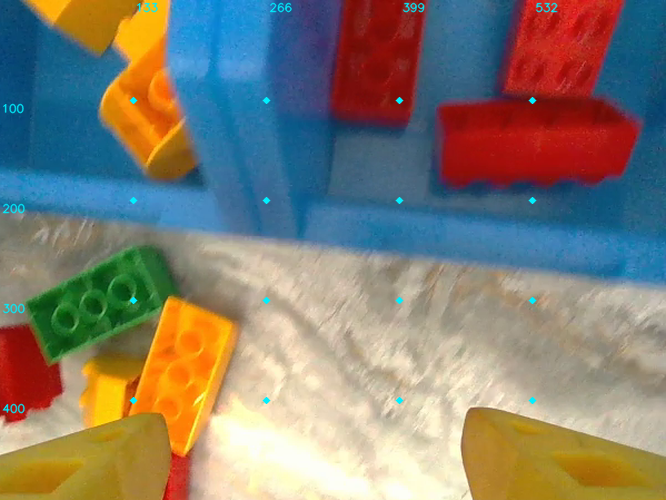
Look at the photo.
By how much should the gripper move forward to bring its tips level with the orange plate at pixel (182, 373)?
Around 8.7 centimeters to go.
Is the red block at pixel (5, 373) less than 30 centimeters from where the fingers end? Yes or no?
Yes
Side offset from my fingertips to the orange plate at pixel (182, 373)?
I'd say 5.9 centimeters to the left.
